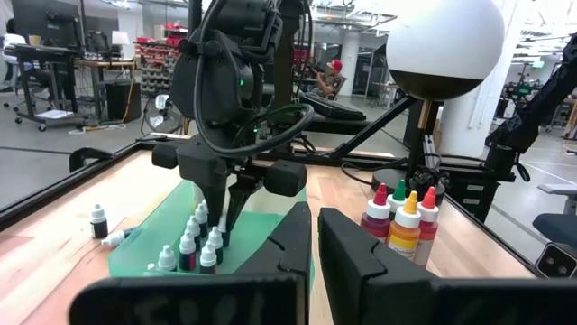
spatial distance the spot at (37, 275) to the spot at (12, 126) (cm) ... 370.0
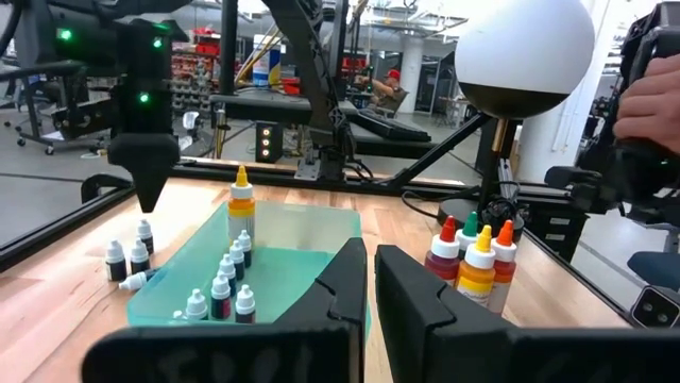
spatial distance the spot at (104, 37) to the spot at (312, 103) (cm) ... 40.9
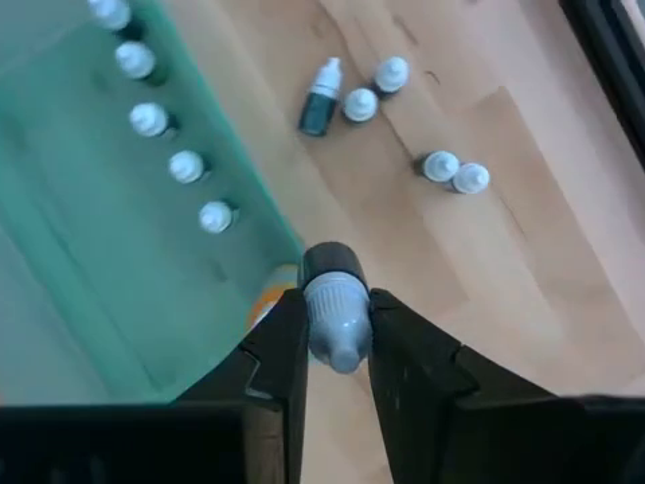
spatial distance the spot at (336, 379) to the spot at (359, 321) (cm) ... 22.7
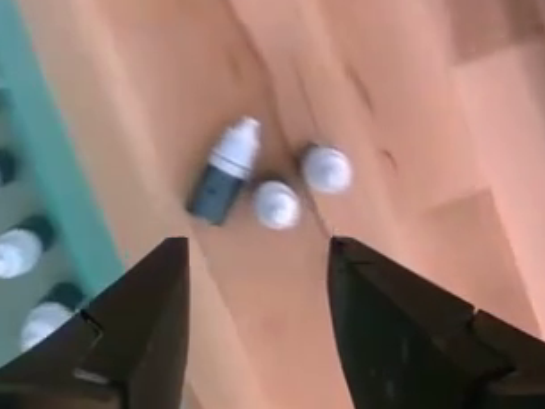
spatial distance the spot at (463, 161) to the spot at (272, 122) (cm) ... 8.8
